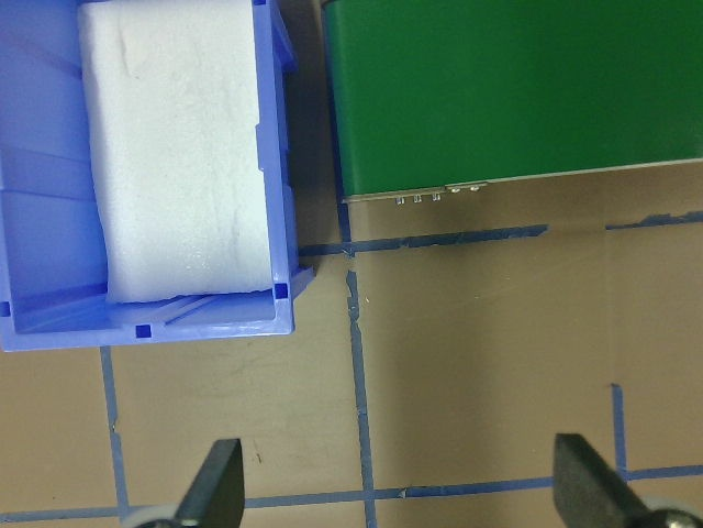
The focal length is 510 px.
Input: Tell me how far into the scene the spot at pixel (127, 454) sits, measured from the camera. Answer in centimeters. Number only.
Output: 49.3
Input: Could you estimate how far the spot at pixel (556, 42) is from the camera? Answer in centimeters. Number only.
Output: 38.8
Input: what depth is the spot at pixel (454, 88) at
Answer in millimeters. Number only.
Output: 392
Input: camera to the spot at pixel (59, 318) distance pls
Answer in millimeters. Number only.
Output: 389
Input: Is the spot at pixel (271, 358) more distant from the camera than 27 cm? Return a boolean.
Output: true
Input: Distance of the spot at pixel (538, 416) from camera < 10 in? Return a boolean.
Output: false
